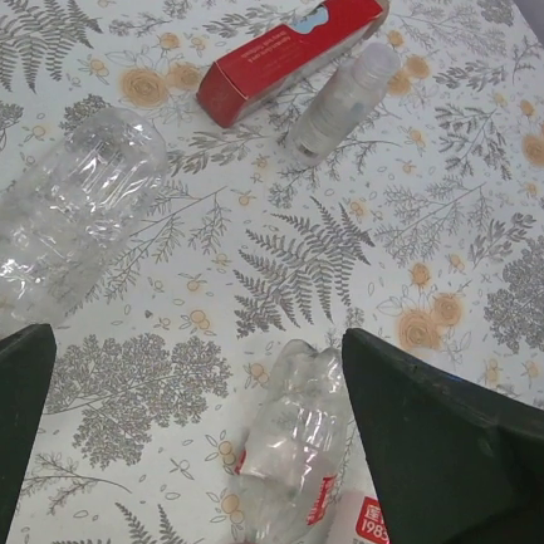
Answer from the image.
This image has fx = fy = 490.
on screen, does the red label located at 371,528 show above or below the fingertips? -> Below
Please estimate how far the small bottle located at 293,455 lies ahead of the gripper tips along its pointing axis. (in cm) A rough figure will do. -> About 3 cm
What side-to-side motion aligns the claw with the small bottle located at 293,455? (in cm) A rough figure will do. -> Right by 6 cm
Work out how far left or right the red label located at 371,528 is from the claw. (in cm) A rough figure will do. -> Right by 11 cm
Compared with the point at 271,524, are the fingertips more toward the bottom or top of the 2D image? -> Top
